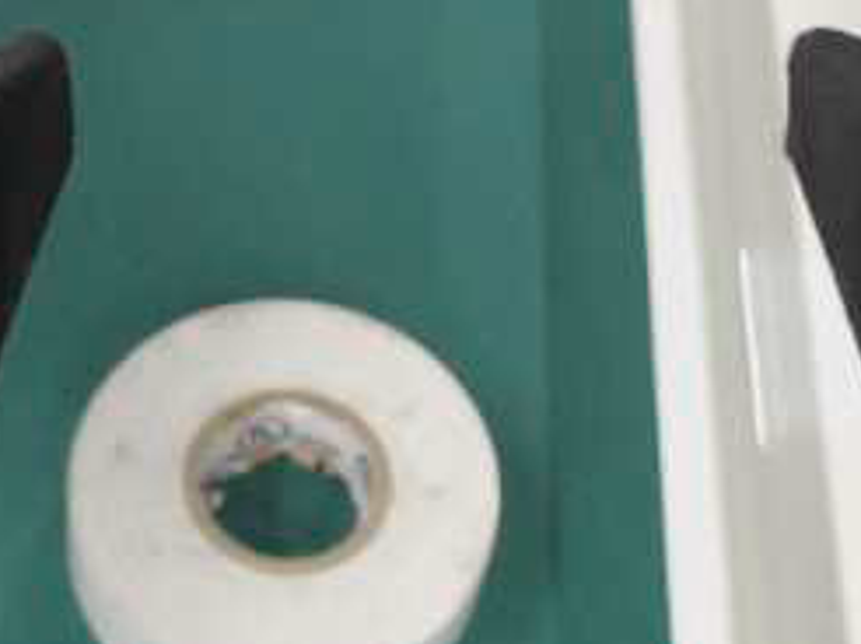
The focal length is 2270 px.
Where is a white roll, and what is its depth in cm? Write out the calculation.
Pixel: (257, 642)
Endpoints: (68, 516), (498, 516)
Apparent span = 498 − 68 = 430 px
True span ≈ 7.5 cm
Distance = focal length × true span ÷ apparent span = 2270 × 7.5 ÷ 430 = 39.6 cm
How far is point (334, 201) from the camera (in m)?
0.464
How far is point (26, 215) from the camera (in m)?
0.143
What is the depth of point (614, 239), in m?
0.467
